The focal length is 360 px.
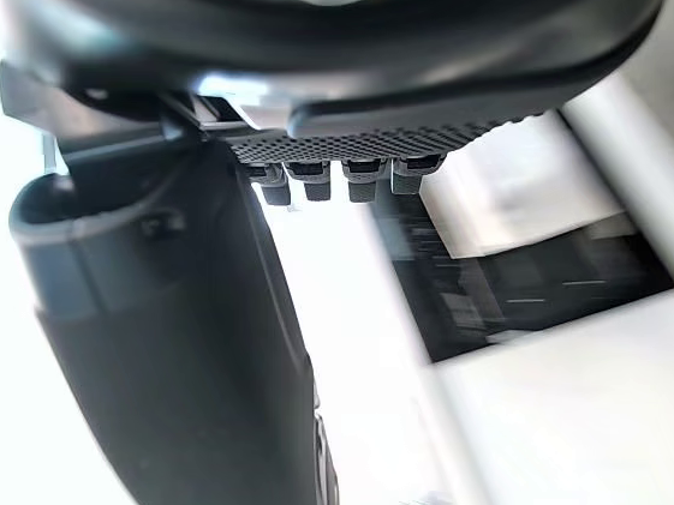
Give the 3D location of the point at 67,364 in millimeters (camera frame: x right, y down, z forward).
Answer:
(-36, 15, 49)

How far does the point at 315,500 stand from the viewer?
0.249 ft

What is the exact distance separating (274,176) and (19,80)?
9.9 centimetres

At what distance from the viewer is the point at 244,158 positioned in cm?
9.6

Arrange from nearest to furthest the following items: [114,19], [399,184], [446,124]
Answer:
[114,19] < [446,124] < [399,184]

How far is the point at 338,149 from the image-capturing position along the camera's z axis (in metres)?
0.09

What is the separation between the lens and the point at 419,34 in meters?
0.05

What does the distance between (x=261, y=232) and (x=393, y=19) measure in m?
0.04

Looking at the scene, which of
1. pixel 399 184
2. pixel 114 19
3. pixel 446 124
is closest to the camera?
pixel 114 19

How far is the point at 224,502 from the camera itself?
6.6cm

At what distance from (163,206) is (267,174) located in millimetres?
94

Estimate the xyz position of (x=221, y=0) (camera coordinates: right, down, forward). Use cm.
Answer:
(-1.3, -2.9, 4.2)

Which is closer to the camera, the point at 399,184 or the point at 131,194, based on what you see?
the point at 131,194

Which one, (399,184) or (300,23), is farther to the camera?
(399,184)

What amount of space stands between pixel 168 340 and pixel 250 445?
25 mm

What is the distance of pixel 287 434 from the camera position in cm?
6.6

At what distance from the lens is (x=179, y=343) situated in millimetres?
50

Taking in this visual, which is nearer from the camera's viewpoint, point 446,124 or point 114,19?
point 114,19

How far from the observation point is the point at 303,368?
0.244ft

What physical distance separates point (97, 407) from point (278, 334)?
0.03 metres

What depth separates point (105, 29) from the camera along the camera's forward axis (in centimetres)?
4.2

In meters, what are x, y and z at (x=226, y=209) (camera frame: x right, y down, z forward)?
(-0.017, -0.007, 0.055)

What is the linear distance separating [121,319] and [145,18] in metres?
0.04
